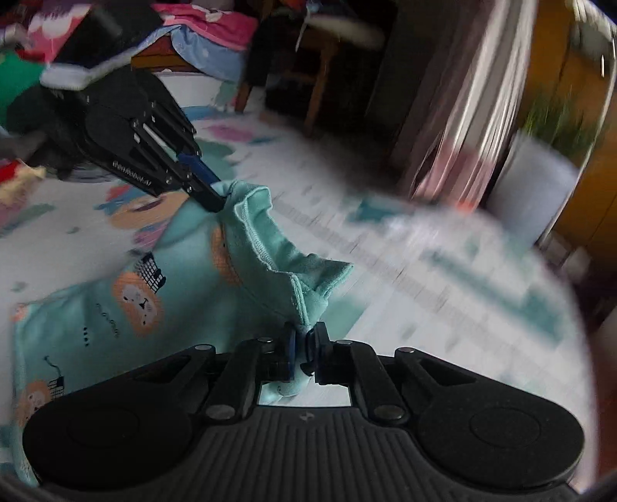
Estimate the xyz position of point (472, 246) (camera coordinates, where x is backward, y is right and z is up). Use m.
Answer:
(-0.652, 0.428, 0.035)

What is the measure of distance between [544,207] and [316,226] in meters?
0.878

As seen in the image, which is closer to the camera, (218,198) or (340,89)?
(218,198)

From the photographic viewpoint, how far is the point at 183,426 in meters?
0.048

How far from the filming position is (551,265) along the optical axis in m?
0.777

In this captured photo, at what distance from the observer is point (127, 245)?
1.201 feet

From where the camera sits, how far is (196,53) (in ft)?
2.492

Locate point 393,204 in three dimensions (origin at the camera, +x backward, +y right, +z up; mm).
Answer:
(-693, 217, 142)

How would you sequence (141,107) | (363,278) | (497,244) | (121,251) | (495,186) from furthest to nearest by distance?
(495,186), (497,244), (363,278), (121,251), (141,107)

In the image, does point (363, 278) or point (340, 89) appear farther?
point (340, 89)

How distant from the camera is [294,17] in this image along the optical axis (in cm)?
77.1

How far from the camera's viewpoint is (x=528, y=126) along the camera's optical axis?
2.296ft

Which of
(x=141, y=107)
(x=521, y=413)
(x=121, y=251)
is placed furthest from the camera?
(x=121, y=251)

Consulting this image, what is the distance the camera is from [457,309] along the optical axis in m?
0.450

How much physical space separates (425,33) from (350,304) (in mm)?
1205

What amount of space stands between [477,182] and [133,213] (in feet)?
2.598

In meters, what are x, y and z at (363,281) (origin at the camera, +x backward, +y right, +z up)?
(-0.440, 0.088, -0.033)

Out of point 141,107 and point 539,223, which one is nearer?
point 141,107

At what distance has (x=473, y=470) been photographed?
34 millimetres

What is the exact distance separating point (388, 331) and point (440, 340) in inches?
3.65

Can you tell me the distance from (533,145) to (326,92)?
0.766 m

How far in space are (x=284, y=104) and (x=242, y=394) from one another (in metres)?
1.368

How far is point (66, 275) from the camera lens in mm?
292
